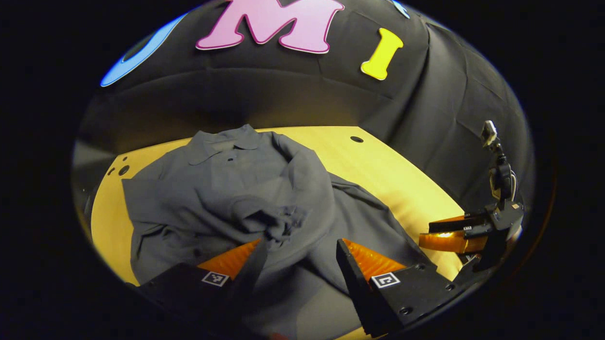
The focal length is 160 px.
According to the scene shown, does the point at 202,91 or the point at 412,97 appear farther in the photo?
the point at 412,97

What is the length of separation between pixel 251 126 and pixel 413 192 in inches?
22.16

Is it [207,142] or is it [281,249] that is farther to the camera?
[207,142]

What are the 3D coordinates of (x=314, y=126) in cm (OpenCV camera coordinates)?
(5.0, -20.1, 60.1)

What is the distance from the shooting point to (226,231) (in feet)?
0.517

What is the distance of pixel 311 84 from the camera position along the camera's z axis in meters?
0.425

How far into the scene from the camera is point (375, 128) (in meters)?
0.669

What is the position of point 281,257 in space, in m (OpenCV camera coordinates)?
(-0.024, 0.114, 0.150)

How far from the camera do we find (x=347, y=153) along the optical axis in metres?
0.452

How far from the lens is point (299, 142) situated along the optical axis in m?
0.473

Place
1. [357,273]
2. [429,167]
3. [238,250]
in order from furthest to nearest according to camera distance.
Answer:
[429,167] > [238,250] > [357,273]

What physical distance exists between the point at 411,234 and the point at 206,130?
0.646 m

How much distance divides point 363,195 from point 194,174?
1.214 ft

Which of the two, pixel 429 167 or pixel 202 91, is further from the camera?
pixel 429 167

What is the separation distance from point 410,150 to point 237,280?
0.788 meters

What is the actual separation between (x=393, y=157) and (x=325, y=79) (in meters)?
0.387

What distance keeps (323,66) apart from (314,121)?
0.824 ft

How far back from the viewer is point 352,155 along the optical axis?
17.64 inches

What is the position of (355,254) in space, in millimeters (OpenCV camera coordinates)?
(43, 76, 101)

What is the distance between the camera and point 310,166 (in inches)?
12.80

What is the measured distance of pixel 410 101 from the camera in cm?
50.1

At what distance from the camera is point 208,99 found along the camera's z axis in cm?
34.1

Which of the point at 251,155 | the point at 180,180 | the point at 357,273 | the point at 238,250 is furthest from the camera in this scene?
the point at 251,155
